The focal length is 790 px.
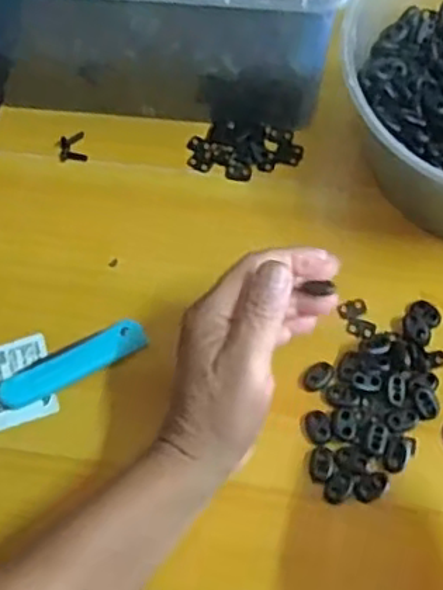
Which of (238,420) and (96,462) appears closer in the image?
(238,420)

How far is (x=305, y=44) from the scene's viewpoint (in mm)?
515

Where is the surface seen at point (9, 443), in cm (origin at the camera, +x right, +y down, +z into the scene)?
(-13.5, 9.5, 50.7)

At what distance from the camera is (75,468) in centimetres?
49.5

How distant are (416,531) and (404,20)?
1.159ft

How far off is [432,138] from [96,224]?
0.241 meters

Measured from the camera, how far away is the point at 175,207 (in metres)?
0.579

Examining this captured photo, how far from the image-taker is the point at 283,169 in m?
0.587

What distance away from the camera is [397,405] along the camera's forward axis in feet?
1.591

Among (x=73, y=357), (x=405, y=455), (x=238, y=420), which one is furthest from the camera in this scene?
(x=73, y=357)

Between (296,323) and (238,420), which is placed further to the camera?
(296,323)

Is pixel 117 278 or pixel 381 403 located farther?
pixel 117 278

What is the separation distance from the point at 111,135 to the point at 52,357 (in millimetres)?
186

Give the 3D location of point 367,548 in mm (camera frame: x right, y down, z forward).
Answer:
(87, 151, 461)

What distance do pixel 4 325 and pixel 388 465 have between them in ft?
0.892

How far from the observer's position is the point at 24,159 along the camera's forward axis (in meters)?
0.600

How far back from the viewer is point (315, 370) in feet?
1.659

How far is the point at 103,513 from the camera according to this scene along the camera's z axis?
400 mm

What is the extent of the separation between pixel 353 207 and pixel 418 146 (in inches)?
3.59

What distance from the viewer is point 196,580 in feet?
1.589

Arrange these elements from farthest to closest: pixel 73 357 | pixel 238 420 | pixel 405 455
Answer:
pixel 73 357 > pixel 405 455 > pixel 238 420

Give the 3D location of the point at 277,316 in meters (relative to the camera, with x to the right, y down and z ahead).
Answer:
(0.031, 0.012, 0.424)
